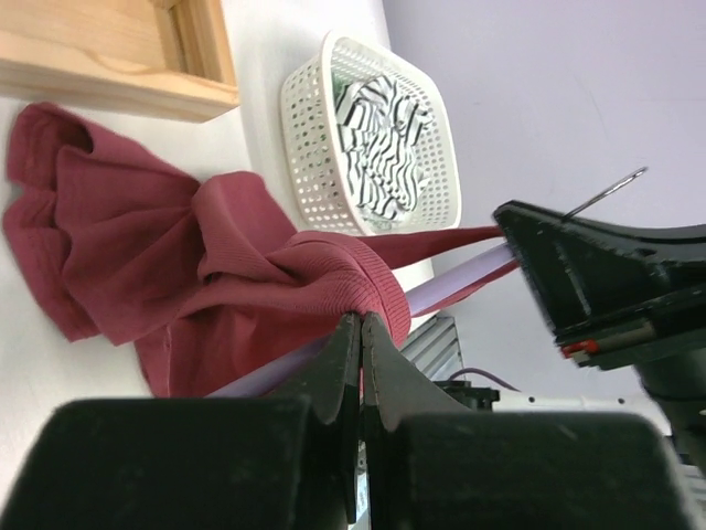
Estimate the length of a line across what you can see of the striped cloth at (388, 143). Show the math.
True span ≈ 19.9 cm
Edges: (376, 77), (402, 220)
Span in pixels = √((402 - 376)² + (220 - 77)²) = 145 px
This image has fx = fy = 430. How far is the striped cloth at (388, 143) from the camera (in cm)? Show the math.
Depth = focal length · true span / span in pixels = 430 · 19.9 / 145 = 59.0 cm
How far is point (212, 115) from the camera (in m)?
0.38
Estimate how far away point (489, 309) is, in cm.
81.9
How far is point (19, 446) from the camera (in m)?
0.25
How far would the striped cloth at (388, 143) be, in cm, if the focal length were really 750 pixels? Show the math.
Depth = focal length · true span / span in pixels = 750 · 19.9 / 145 = 102.9 cm
